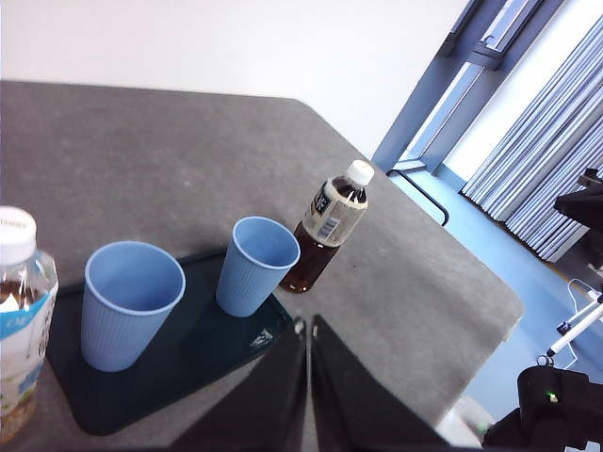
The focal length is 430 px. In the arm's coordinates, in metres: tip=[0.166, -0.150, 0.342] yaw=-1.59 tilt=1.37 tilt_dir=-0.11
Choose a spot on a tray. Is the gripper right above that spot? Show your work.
Tray: at (141, 395)
Where the gripper would land: below the image
Offset right in the image ≈ -0.043 m
Offset up in the image ≈ 0.171 m
Image right, in the arm's axes = (cos(yaw), sin(yaw)) = (cos(-1.59), sin(-1.59)) = (-0.019, -1.000)
Image up, in the arm's axes = (-sin(yaw), cos(yaw)) = (1.000, -0.019)
Move = offset right × image right + offset up × image up = -0.043 × (-0.019, -1.000) + 0.171 × (1.000, -0.019) = (0.172, 0.040) m
Goal = tip + move = (0.166, -0.150) + (0.172, 0.040) = (0.338, -0.110) m
Length of the move = √(0.172² + 0.040²) = 0.177 m
Lined up (within 0.02 m)? 0.177 ≥ 0.02, so no
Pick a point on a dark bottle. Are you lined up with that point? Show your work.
Dark bottle: at (328, 226)
Where the gripper would land: below the image
Offset right in the image ≈ 0.103 m
Offset up in the image ≈ 0.365 m
Image right, in the arm's axes = (cos(yaw), sin(yaw)) = (cos(-1.59), sin(-1.59)) = (-0.019, -1.000)
Image up, in the arm's axes = (-sin(yaw), cos(yaw)) = (1.000, -0.019)
Move = offset right × image right + offset up × image up = 0.103 × (-0.019, -1.000) + 0.365 × (1.000, -0.019) = (0.363, -0.110) m
Goal = tip + move = (0.166, -0.150) + (0.363, -0.110) = (0.529, -0.260) m
Length of the move = √(0.363² + (-0.110)²) = 0.379 m
Lined up (within 0.02 m)? 0.379 ≥ 0.02, so no
